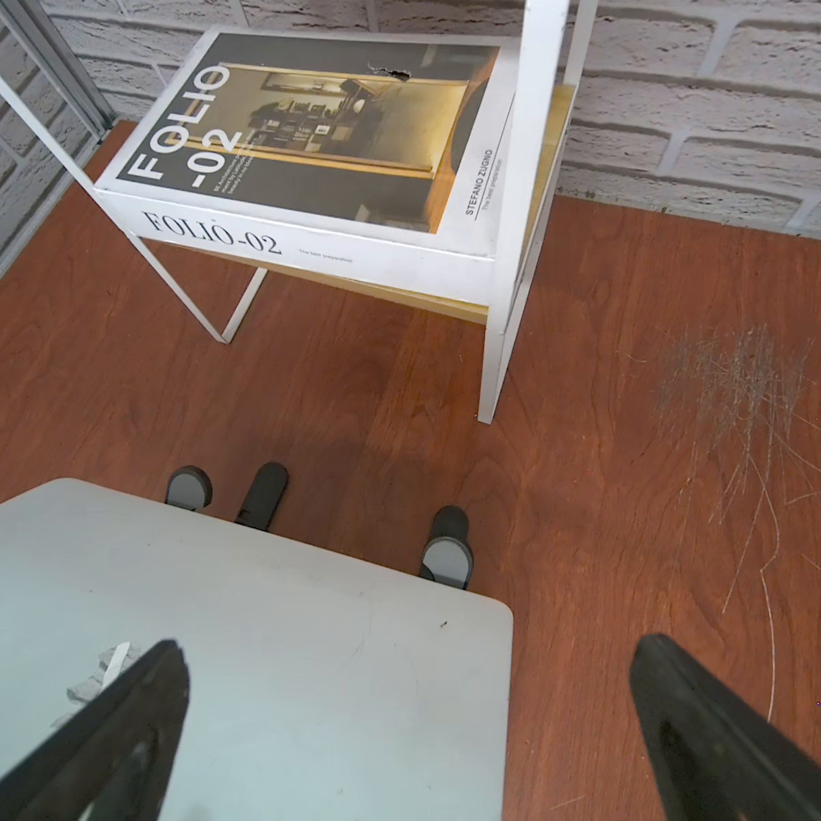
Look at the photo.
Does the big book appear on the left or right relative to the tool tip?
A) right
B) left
B
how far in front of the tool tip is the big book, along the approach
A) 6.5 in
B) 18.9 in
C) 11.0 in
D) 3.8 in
C
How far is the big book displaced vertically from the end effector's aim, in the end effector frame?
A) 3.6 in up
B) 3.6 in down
A
